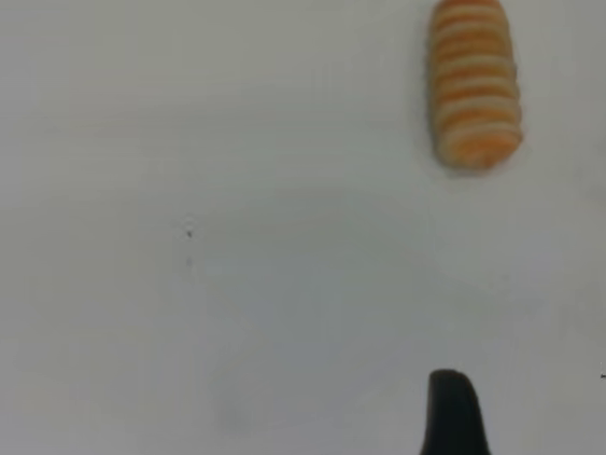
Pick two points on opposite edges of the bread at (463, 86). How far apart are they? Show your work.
Actual size ≈ 6.6 cm
Edge pixels: (427, 86), (518, 86)
Size in the image = 518 - 427 = 91 px
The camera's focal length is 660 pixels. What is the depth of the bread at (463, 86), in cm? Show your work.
Depth = focal length * actual size / size in the image = 660 * 6.6 / 91 = 47.9 cm
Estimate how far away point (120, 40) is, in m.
0.523
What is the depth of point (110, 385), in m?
0.428
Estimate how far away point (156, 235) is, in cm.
46.5
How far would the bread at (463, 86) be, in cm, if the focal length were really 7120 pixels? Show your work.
Depth = focal length * actual size / size in the image = 7120 * 6.6 / 91 = 516.4 cm
